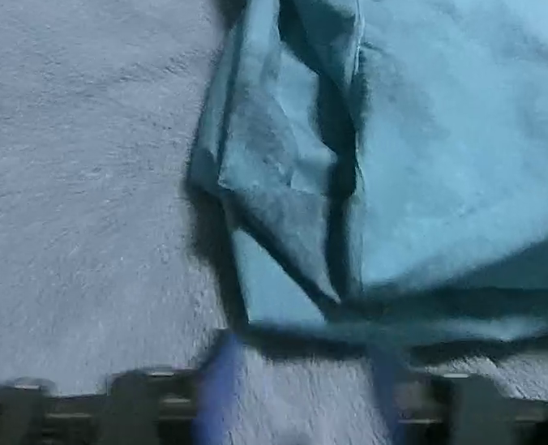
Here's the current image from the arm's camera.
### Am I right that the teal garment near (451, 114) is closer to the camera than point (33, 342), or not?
No.

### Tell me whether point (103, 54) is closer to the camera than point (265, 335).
No.

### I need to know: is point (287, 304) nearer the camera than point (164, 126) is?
Yes.

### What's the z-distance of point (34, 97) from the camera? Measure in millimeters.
237 mm.

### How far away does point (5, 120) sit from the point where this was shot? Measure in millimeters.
224 mm.

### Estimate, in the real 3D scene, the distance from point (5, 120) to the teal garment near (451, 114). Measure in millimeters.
188 mm.

